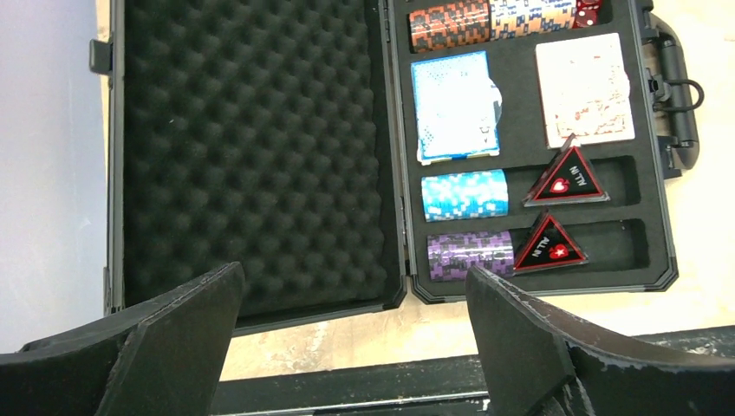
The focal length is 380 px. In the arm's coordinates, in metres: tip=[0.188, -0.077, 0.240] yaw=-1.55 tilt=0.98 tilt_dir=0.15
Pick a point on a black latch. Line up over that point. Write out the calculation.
Black latch: pixel (100, 48)
Going straight down, the gripper lands at: (400, 265)
Gap right in the picture: about -0.154 m
Gap up in the picture: about 0.124 m
Picture right, in the arm's axes = (cos(yaw), sin(yaw)) = (cos(-1.55), sin(-1.55)) = (0.021, -1.000)
Picture up, in the arm's axes = (-sin(yaw), cos(yaw)) = (1.000, 0.021)
Move = gap right * picture right + gap up * picture up = -0.154 * (0.021, -1.000) + 0.124 * (1.000, 0.021) = (0.121, 0.157) m
New position = tip + move = (0.188, -0.077) + (0.121, 0.157) = (0.309, 0.080) m
Length of the move = sqrt(0.121^2 + 0.157^2) = 0.198 m
Lined up to begin with (within 0.02 m)? 0.198 >= 0.02, so no
